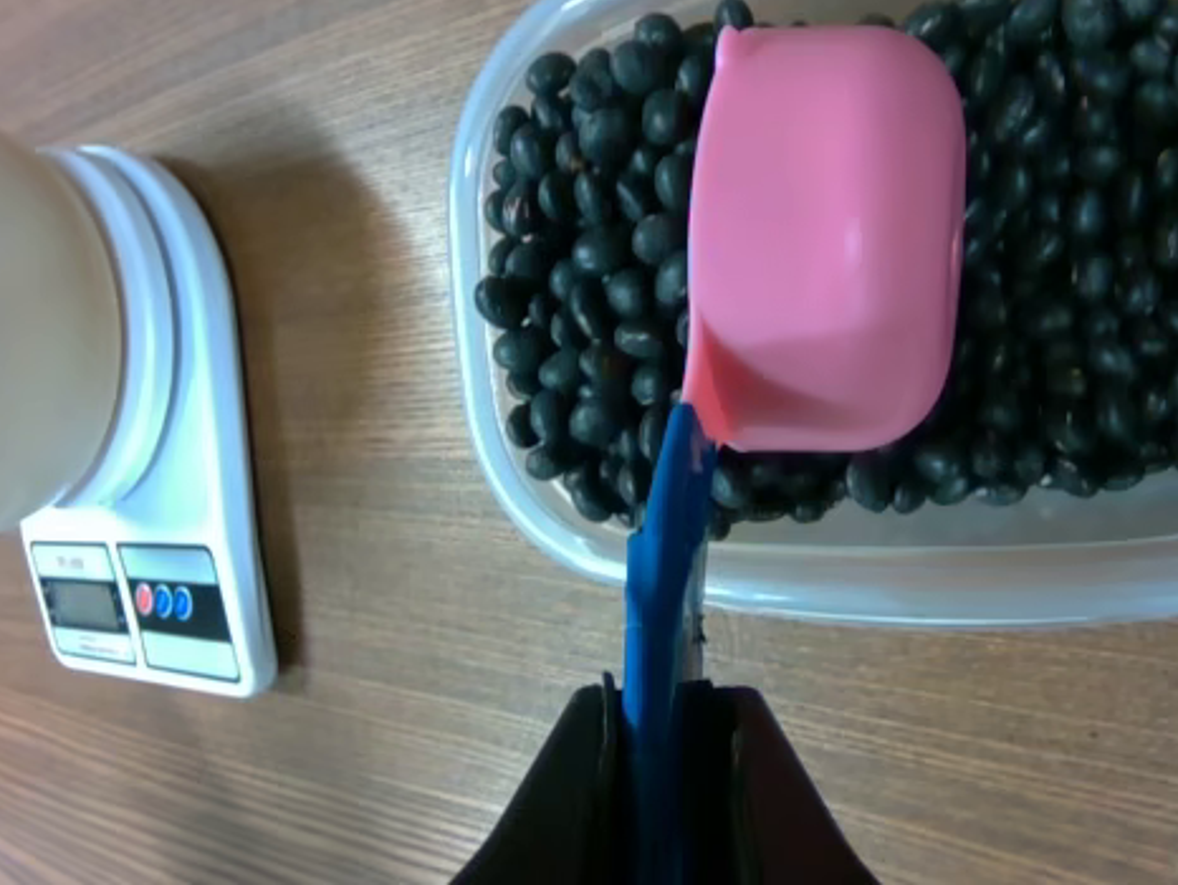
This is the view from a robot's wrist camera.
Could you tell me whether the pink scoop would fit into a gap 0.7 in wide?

no

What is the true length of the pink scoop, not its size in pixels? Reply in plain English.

In the real world, the longest dimension of the pink scoop is about 2.5 in.

